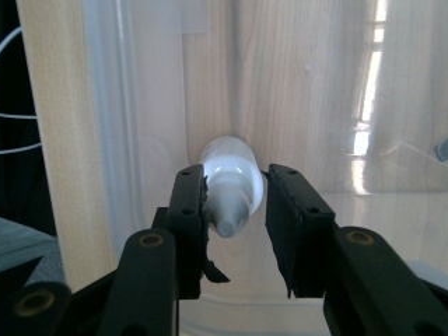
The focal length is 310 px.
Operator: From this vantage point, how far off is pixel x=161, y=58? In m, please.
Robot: 0.163 m
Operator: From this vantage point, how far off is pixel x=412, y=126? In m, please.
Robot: 0.172 m
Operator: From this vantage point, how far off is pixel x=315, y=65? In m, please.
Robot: 0.163 m
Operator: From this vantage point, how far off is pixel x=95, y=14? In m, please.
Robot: 0.157 m
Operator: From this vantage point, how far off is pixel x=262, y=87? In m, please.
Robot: 0.166 m
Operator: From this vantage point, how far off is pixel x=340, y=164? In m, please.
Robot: 0.177 m
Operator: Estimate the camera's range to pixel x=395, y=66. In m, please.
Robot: 0.163 m
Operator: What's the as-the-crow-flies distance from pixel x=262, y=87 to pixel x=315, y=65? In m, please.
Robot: 0.030 m
